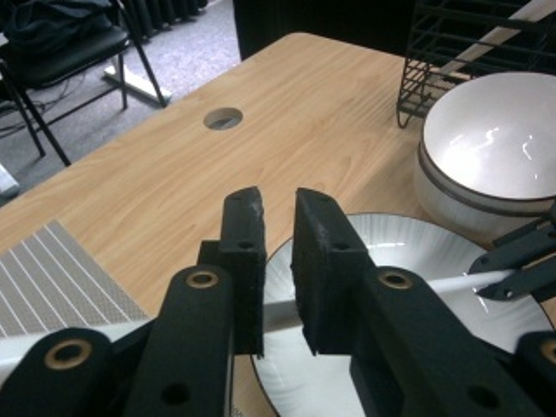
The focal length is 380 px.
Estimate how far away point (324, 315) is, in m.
0.079
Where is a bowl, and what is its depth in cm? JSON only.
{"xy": [508, 125], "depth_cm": 29.0}
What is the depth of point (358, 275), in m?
0.076
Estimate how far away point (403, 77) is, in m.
0.380
